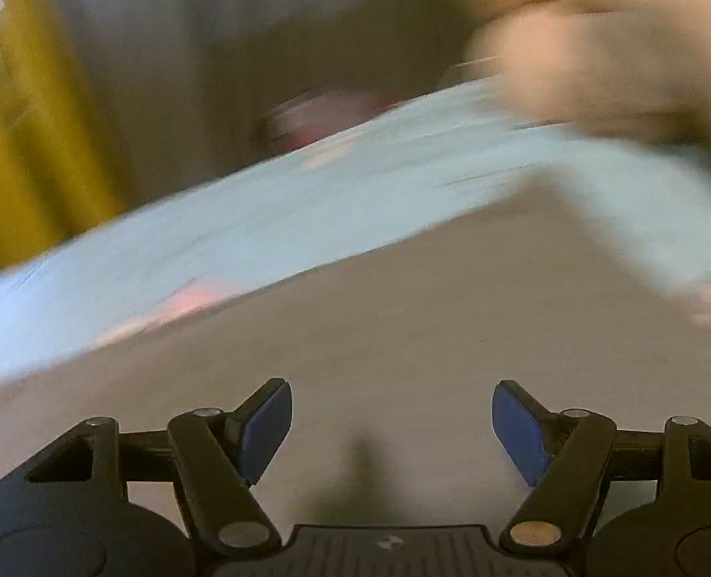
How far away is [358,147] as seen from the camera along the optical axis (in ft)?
1.565

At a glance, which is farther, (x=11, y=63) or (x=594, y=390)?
(x=11, y=63)

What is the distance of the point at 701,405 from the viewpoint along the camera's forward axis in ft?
0.633

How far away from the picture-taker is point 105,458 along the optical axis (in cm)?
7.3

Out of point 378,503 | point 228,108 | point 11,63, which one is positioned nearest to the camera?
point 378,503

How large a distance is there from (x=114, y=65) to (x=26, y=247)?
1.479ft

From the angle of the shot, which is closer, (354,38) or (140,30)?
(140,30)

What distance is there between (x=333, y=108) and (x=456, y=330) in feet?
3.102

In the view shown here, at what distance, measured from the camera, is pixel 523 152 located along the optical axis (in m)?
0.386

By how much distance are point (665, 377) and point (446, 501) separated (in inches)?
4.94

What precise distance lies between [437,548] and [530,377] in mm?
197

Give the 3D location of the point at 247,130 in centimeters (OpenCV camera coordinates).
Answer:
(-25.8, -36.9, 110.9)

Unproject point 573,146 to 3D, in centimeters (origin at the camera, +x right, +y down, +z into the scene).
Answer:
(17.5, -11.5, 36.2)

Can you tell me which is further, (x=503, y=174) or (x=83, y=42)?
(x=83, y=42)

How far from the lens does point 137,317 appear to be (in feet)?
1.089

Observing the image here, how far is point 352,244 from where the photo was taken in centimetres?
34.8

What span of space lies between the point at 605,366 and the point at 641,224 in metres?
0.131

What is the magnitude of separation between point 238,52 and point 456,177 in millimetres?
840

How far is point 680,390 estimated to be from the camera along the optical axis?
203mm

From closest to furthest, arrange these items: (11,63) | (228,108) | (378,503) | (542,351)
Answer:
(378,503), (542,351), (11,63), (228,108)

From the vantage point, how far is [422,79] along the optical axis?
1.230 meters

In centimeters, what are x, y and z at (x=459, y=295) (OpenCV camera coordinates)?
(6.2, 0.4, 29.1)

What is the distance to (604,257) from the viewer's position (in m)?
0.288
